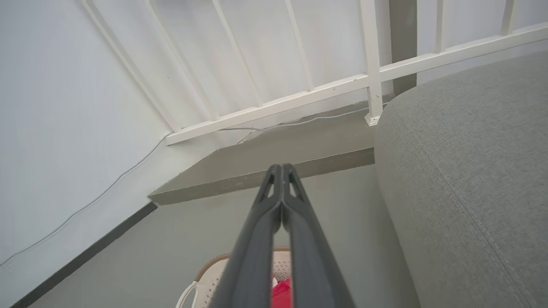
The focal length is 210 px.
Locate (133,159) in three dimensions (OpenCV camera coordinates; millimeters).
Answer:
(-579, 26, 856)

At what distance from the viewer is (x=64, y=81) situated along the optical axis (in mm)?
663

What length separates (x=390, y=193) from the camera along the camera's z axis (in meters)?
0.375

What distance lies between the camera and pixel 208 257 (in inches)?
25.76

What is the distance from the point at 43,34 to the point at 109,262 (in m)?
0.818

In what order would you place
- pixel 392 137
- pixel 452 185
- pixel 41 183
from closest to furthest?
pixel 452 185, pixel 392 137, pixel 41 183

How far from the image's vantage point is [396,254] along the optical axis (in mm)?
468

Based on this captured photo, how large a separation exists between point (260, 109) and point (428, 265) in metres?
0.647

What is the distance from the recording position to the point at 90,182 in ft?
2.580

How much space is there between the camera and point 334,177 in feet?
2.357

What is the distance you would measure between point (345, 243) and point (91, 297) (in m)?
0.867

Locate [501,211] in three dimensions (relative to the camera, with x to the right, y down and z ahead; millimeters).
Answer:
(203, 52, 178)

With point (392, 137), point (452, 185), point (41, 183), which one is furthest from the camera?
point (41, 183)

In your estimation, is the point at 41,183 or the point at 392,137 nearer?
the point at 392,137

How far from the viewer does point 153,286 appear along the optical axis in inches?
25.31

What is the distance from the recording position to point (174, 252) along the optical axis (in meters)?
0.723

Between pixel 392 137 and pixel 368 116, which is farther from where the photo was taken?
pixel 368 116

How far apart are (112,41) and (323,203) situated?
0.884 metres

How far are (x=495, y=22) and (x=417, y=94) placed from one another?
0.686 metres

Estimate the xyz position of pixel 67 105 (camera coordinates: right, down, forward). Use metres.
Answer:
(-0.704, -0.160, 0.685)

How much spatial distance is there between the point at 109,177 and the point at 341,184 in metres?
0.887

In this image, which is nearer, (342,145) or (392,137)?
(392,137)

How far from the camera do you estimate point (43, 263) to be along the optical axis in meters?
0.757
